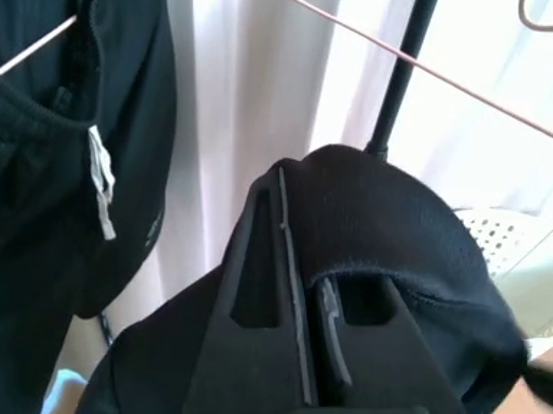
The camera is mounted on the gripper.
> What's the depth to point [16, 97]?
28.2 cm.
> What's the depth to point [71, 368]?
110.2 cm.
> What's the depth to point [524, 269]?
131.5 cm.
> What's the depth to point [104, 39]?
42.8 cm.
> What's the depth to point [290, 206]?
11.6 cm.
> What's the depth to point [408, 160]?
89.6 cm.
